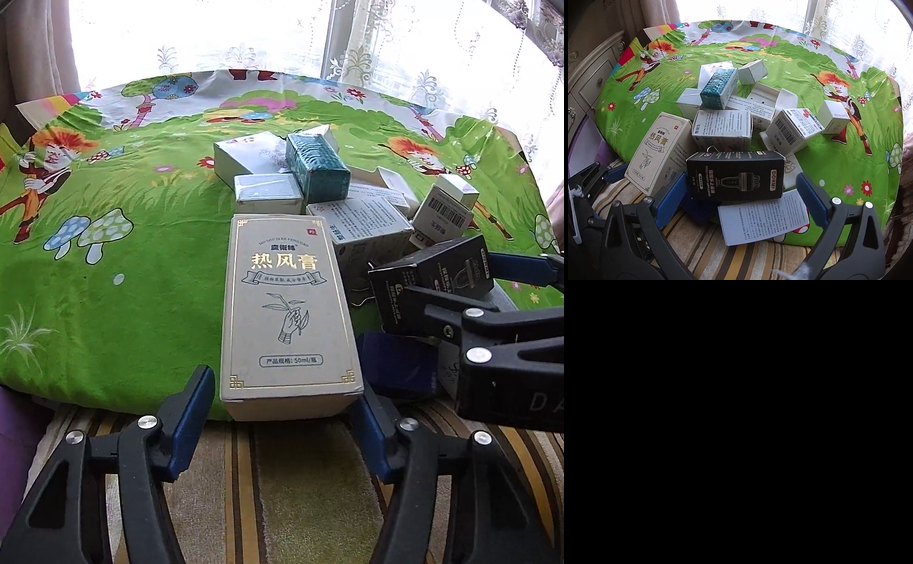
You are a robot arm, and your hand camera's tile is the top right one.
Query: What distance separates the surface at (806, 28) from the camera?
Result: Roughly 400 millimetres
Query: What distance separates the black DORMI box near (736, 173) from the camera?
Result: Roughly 103 millimetres
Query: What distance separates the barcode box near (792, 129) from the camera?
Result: Roughly 126 millimetres
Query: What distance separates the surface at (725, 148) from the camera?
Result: Roughly 160 millimetres
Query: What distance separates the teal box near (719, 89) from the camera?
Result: Roughly 150 millimetres
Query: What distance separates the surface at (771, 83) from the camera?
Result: Roughly 255 millimetres
